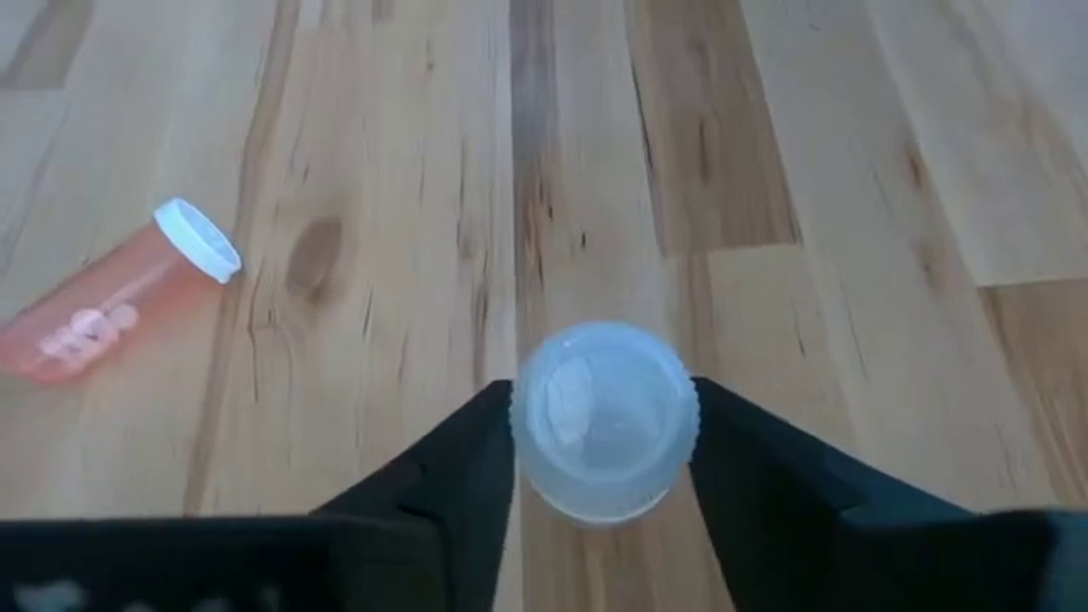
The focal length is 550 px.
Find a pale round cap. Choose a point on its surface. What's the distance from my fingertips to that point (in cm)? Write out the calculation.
Where the fingertips would meet: pixel (609, 402), depth ≈ 10.9 cm
Pale round cap: pixel (606, 422), depth ≈ 9.1 cm
Ahead = object depth − fingertip depth = 9.1 − 10.9 = -1.8 cm
Right of the fingertips ≈ -0.2 cm
Down from the fingertips ≈ 0.0 cm
Total distance = √(ahead² + right² + down²) = √((-1.8)² + (-0.2)² + 0.0²) = 1.8 cm
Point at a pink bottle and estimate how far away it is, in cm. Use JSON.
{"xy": [118, 315], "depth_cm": 16.4}
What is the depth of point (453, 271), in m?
0.17
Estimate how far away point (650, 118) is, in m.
0.19
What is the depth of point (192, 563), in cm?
3.5
